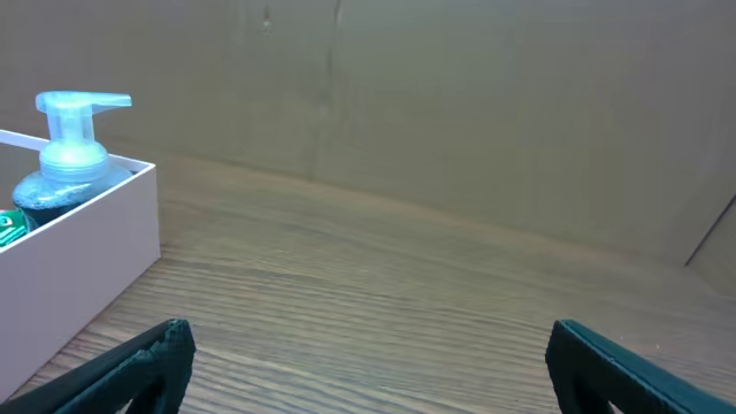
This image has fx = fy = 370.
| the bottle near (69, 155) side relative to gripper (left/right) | Left |
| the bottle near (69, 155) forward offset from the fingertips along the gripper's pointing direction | 19.0cm |
